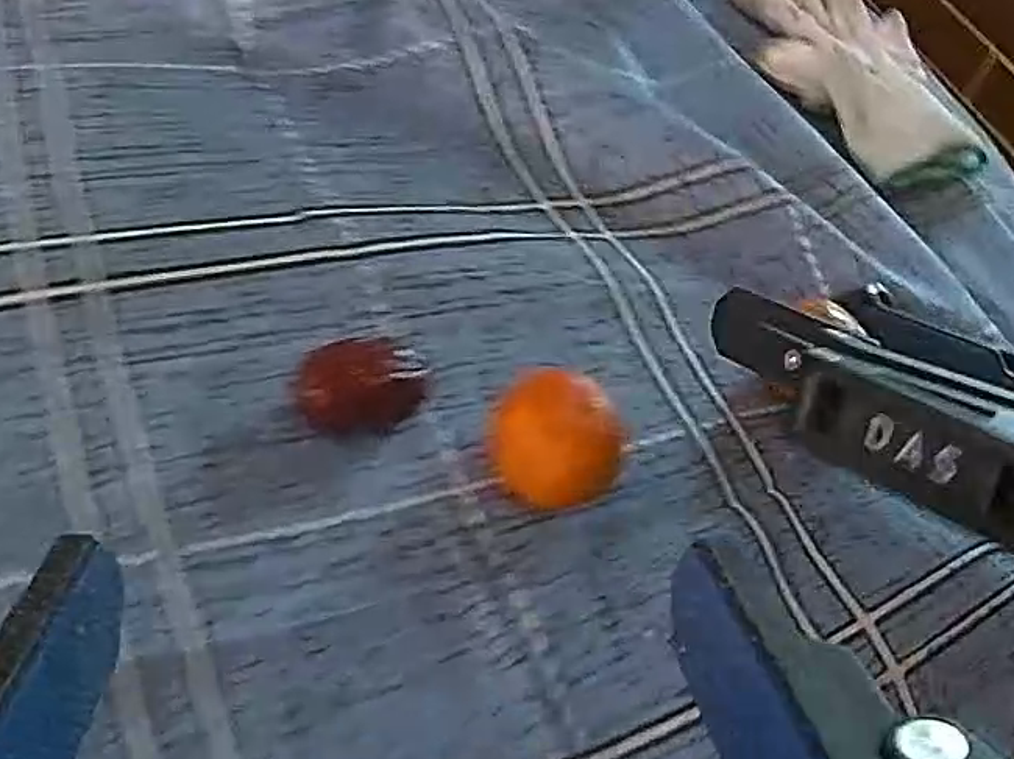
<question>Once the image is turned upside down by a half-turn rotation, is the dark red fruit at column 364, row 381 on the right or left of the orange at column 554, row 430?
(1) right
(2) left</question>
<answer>1</answer>
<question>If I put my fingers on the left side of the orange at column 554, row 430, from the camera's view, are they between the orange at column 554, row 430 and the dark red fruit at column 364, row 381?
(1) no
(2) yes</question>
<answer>2</answer>
